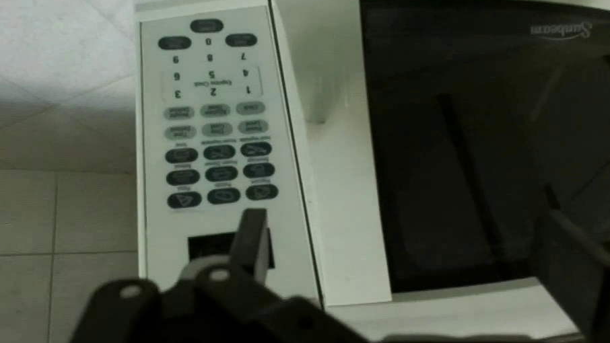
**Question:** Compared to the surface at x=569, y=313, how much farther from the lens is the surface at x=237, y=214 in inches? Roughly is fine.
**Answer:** Roughly 4 inches

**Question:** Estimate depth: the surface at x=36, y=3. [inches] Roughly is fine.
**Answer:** Roughly 13 inches

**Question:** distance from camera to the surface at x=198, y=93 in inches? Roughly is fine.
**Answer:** Roughly 10 inches

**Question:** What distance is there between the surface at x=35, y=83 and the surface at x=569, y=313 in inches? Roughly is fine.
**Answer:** Roughly 16 inches

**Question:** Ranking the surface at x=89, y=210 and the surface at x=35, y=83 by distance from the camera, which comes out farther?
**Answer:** The surface at x=89, y=210

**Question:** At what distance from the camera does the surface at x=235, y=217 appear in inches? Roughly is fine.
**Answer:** Roughly 9 inches

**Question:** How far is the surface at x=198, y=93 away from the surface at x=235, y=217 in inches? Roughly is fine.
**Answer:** Roughly 3 inches

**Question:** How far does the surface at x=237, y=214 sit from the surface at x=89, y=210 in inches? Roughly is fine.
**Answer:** Roughly 14 inches

